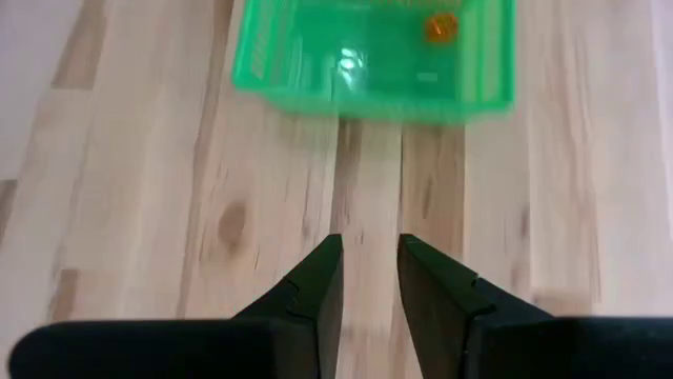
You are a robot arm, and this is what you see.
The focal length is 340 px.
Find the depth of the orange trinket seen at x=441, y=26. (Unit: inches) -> 9.4
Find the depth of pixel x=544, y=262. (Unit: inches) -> 8.6
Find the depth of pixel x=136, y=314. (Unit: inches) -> 8.5
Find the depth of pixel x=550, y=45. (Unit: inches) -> 9.6
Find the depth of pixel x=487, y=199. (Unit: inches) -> 8.9
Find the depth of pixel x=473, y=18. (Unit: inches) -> 8.9
